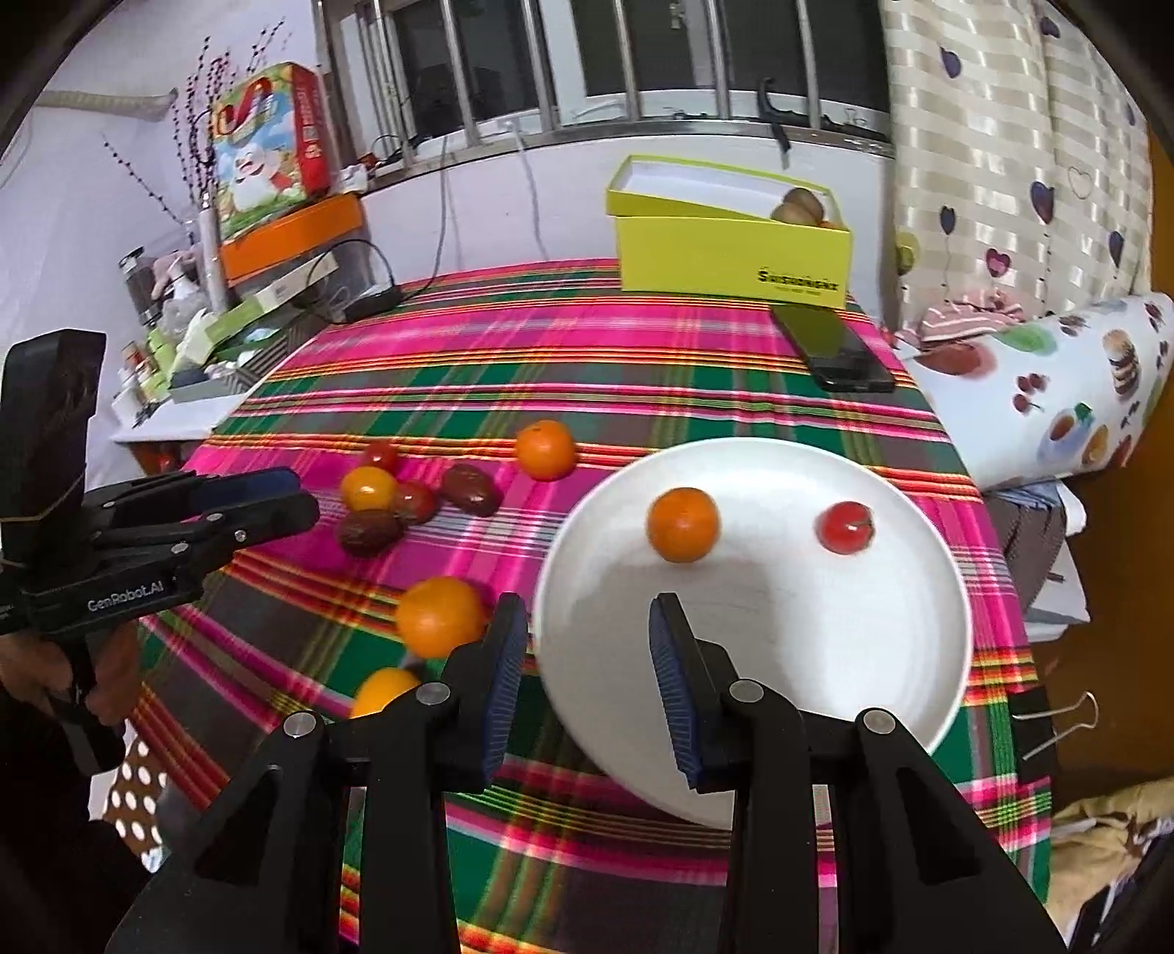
Measured across, the tangerine @ column 682, row 528 comes to 3.4 cm.
